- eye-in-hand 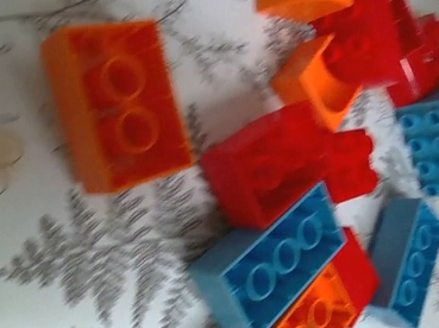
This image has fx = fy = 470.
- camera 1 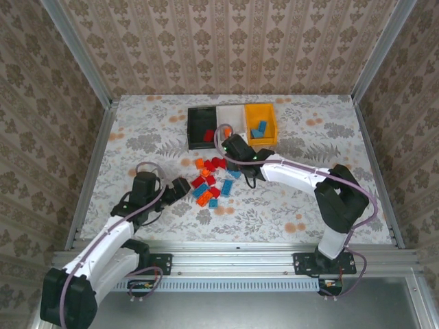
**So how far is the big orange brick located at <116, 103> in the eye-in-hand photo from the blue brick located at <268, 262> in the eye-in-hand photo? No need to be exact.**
3 inches

